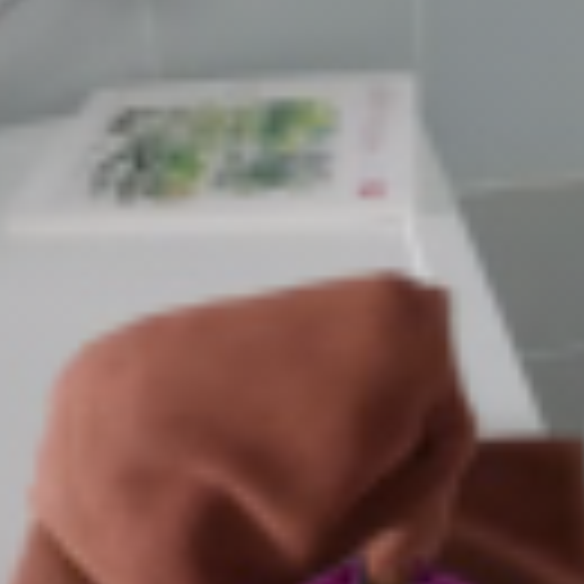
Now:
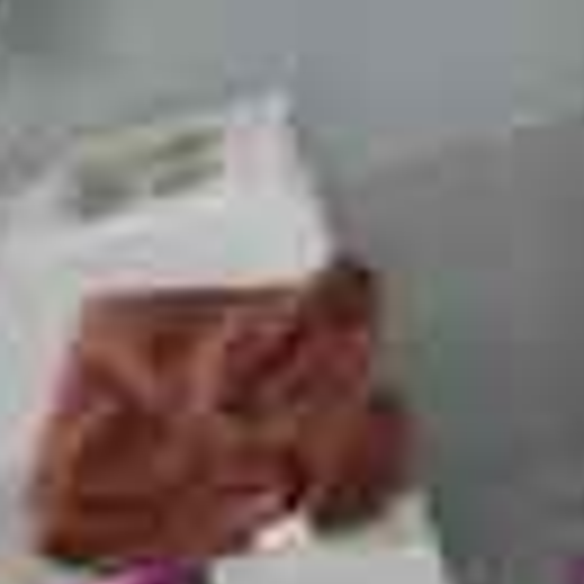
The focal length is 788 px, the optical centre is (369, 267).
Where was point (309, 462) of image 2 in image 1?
out of view
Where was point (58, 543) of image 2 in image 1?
out of view
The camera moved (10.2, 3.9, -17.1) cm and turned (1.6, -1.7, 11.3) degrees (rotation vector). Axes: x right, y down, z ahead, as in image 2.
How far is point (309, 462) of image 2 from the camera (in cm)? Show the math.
Match in image 1: out of view, so can't triangulate
Estimated depth ≈ 30.9 cm
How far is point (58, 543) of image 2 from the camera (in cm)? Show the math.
Match in image 1: out of view, so can't triangulate
Estimated depth ≈ 32.2 cm
